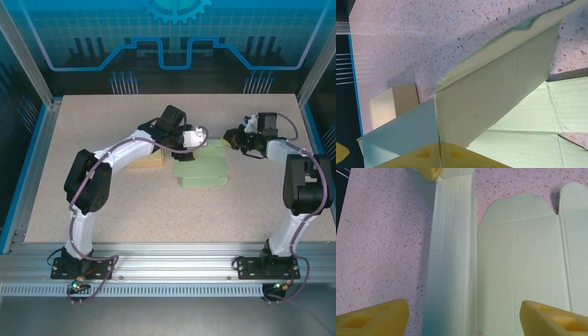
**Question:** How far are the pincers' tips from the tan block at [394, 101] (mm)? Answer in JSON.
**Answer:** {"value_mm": 237}

